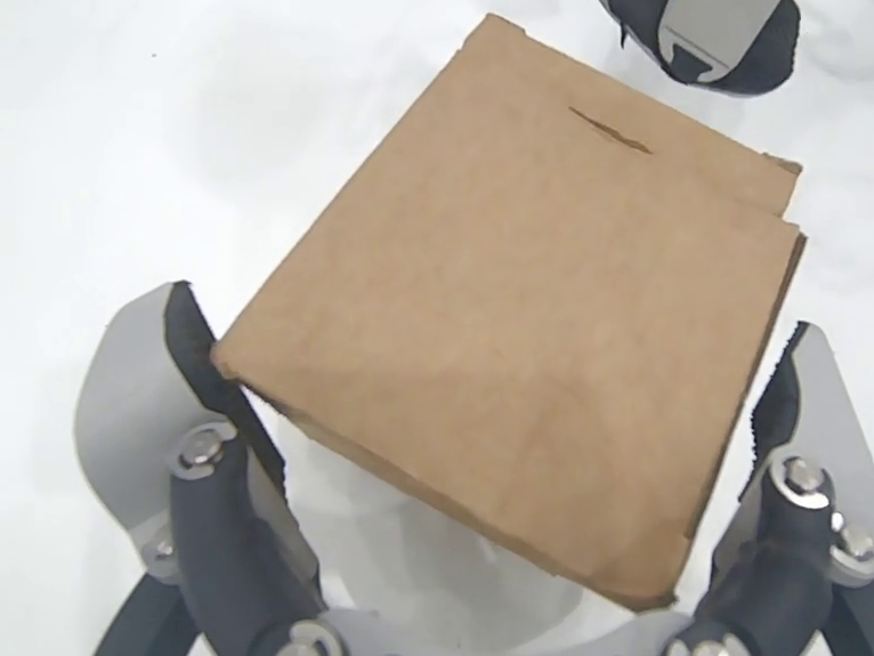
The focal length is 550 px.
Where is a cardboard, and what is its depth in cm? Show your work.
Position in the image: (527, 318)
Endpoints: (335, 200), (741, 403)
Apparent size = sqrt((741 - 335)^2 + (403 - 200)^2) = 454 px
Real size: about 8.3 cm
Distance from the camera = focal length * real size / apparent size = 550 * 8.3 / 454 = 10.1 cm
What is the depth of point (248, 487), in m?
0.078
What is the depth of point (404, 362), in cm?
9.0
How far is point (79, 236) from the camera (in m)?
0.172
